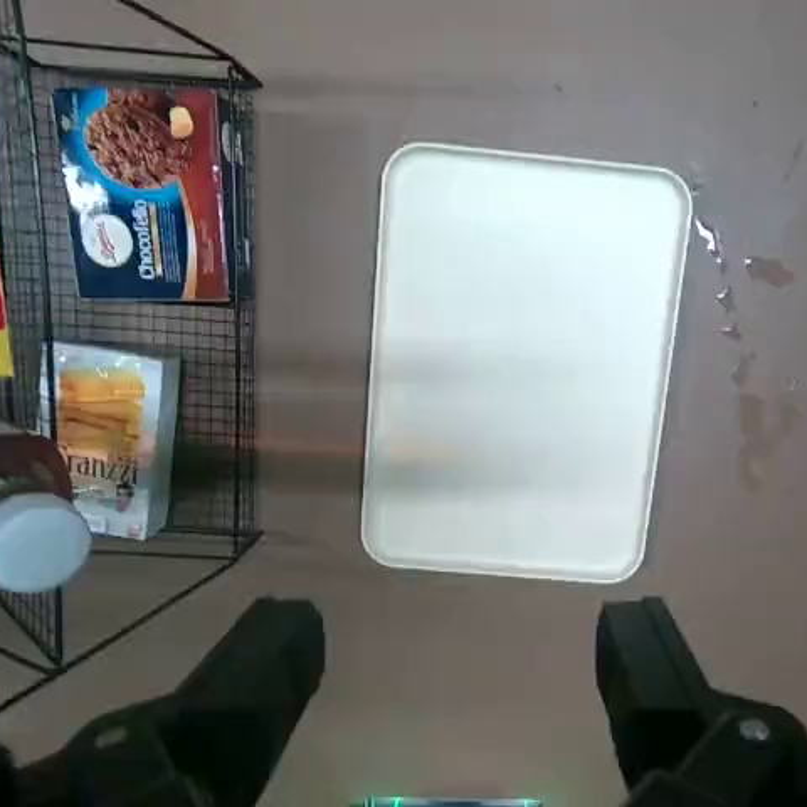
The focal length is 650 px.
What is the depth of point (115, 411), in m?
0.535
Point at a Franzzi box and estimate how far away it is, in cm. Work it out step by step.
Position in the image: (140, 150)
Edge pixels: (136, 90), (148, 300)
Size in pixels = √((148 − 136)² + (300 − 90)²) = 210 px
Actual size ≈ 15.5 cm
Depth = focal length × actual size ÷ size in pixels = 650 × 15.5 ÷ 210 = 48.0 cm
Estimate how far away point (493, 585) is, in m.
0.626
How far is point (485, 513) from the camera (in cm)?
61.1
